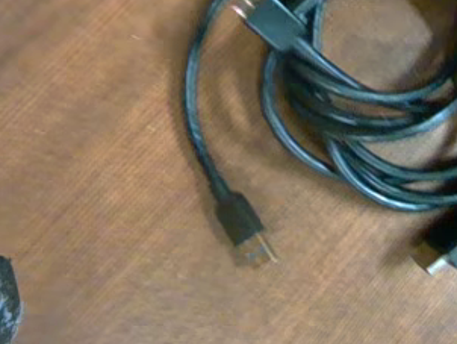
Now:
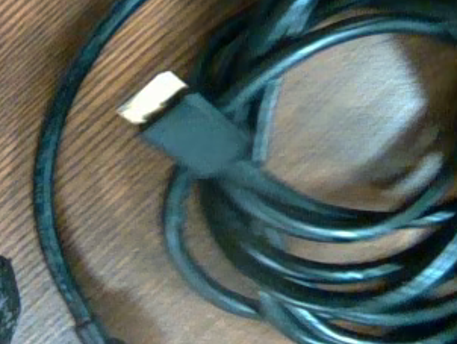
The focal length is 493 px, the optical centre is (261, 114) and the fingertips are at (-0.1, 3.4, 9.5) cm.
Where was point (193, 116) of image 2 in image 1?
[272, 8]
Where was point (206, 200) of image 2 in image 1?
[287, 83]
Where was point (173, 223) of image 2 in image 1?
[267, 90]
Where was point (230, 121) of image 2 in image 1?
[296, 17]
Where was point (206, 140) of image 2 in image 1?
[280, 24]
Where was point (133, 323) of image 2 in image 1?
[248, 189]
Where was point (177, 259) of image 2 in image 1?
[272, 120]
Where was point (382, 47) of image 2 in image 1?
[396, 1]
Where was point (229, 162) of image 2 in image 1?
[295, 38]
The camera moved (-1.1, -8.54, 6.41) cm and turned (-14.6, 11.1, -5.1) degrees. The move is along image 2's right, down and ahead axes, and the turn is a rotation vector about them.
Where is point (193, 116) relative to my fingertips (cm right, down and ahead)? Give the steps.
Same point in image 1: (272, 8)
Lens distortion: small
Without the rotation = (272, 8) rotated by (14.6, -11.1, 5.1) degrees = (188, -140)
Parallax in y = -140 − 116 = -256 px
Pixels from centre = -140 − 114 = -254 px
Depth = (focal length × move down − pixels from centre × move ahead) ÷ parallax = (493 × (-8.54) − (-254) × 6.41) ÷ (-256) = (-4210.22 − (-1628.14)) ÷ (-256) = -2582.08 ÷ (-256) = 10.1 cm
Right of the camera = (x − centre x) × depth ÷ focal length = (193 − 261) × 10.1 ÷ 493 = -1.4 cm
Down from the camera = (y − centre y) × depth ÷ focal length = (116 − 114) × 10.1 ÷ 493 = 0.0 cm
From the fingertips = (right, down, depth) − fingertips = (-1.4, 0.0, 10.1) − (-0.1, 3.4, 9.5) = (-1.3, -3.4, 0.6) cm
If I closed now, would that point be between the fingertips? no
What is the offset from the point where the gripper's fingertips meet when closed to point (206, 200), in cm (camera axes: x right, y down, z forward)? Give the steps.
Same point in image 1: (287, 83)
Lens distortion: small
Without the rotation = (287, 83) rotated by (14.6, -11.1, 5.1) degrees = (198, -51)
Parallax in y = -51 − 200 = -251 px
Pixels from centre = -51 − 114 = -165 px
Depth = (focal length × move down − pixels from centre × move ahead) ÷ parallax = (493 × (-8.54) − (-165) × 6.41) ÷ (-251) = (-4210.22 − (-1057.65)) ÷ (-251) = -3152.57 ÷ (-251) = 12.6 cm
Right of the camera = (x − centre x) × depth ÷ focal length = (206 − 261) × 12.6 ÷ 493 = -1.4 cm
Down from the camera = (y − centre y) × depth ÷ focal length = (200 − 114) × 12.6 ÷ 493 = 2.2 cm
From the fingertips = (right, down, depth) − fingertips = (-1.4, 2.2, 12.6) − (-0.1, 3.4, 9.5) = (-1.3, -1.2, 3.1) cm
If I closed now, would that point be between the fingertips? no
